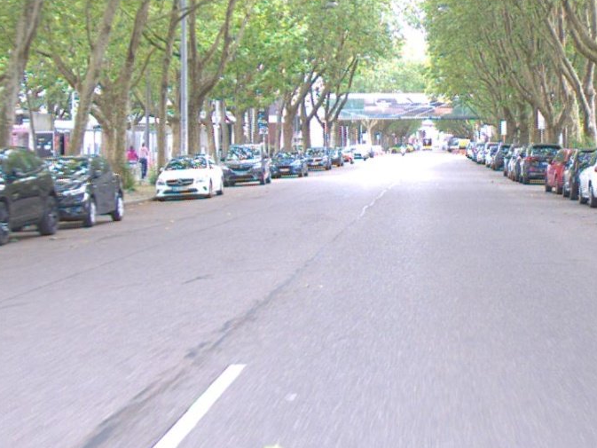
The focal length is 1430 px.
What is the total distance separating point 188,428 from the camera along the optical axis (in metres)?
7.91

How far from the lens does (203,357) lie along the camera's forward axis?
10398 millimetres

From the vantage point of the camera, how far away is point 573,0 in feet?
196

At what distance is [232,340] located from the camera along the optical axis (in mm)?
11234

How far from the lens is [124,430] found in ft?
25.8

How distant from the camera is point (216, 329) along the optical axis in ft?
39.8

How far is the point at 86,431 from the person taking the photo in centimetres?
787

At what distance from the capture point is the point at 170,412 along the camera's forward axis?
833 centimetres
